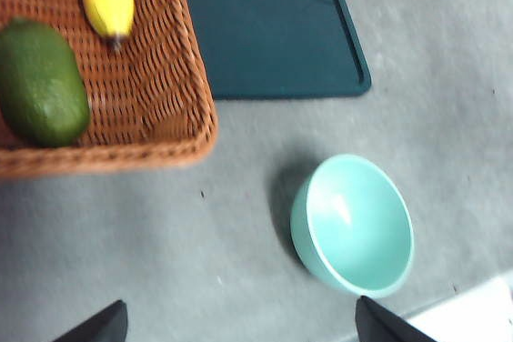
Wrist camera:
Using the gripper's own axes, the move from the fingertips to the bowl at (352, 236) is 4.2 inches right, 3.7 inches down and 10.4 inches forward.
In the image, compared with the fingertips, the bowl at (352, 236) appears higher.
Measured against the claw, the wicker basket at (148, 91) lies left.
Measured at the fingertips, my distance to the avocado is 7.7 inches.
